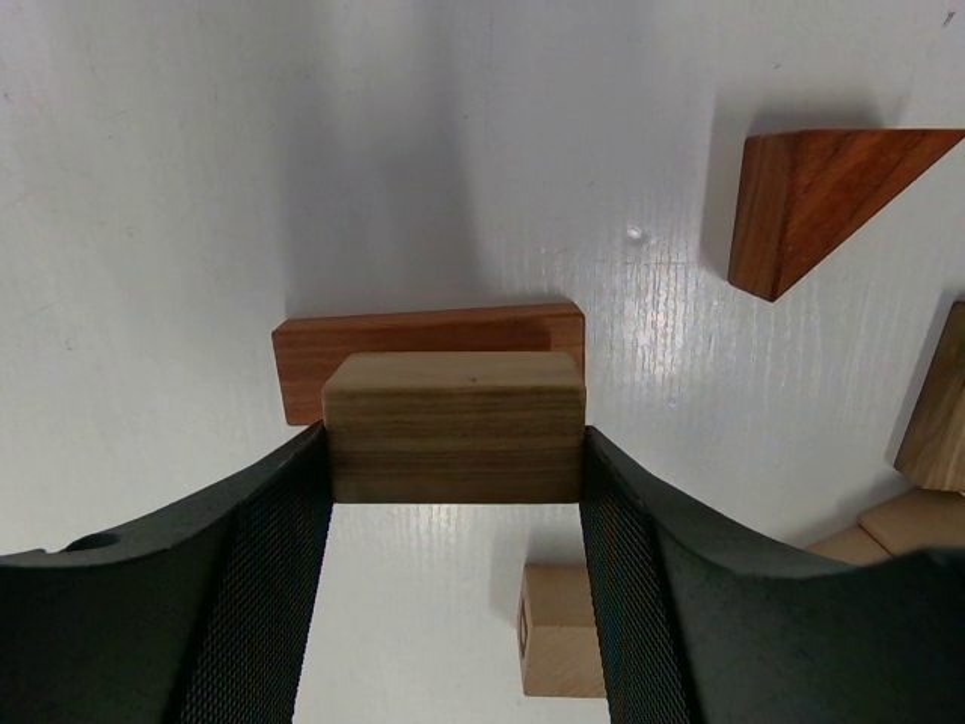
### To widen the gap between the pale tan block seen at (454, 415) and the reddish wedge by nudging only the reddish wedge, which side of the reddish wedge do you touch, left or right, in the camera's view?
Left.

### Someone who gets it right says the reddish wedge is on which side of the gripper in the camera view, left or right?
Right.

